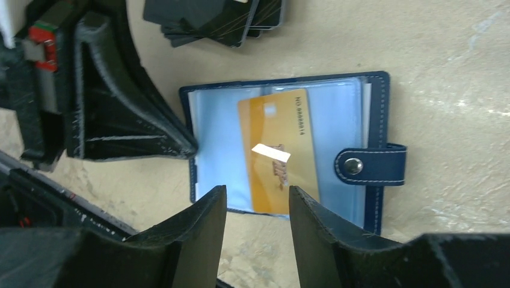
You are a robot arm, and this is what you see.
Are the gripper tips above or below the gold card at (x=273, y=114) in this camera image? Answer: below
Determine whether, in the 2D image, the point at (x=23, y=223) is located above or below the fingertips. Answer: below
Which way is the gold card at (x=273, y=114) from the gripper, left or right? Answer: right
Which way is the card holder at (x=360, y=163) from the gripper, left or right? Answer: right
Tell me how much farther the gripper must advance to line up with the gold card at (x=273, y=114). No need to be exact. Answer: 6 centimeters
